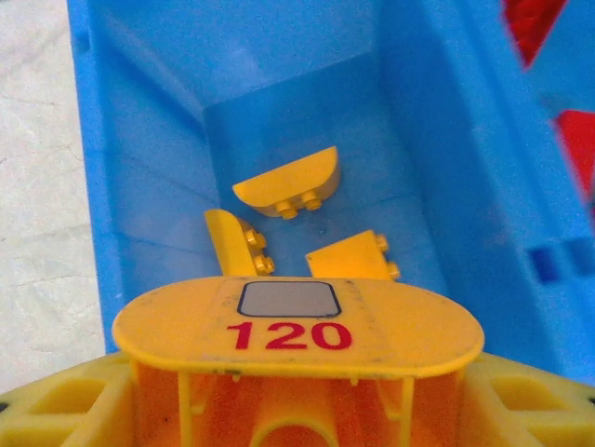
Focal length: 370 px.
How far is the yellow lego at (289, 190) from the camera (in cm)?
21.3
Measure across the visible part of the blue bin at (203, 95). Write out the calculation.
True size ≈ 16.9 cm
Edges: (88, 191), (576, 191)
Size in pixels = 576 - 88 = 488 px
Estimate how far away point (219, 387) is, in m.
0.072
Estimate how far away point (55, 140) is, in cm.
29.3
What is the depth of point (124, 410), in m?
0.061
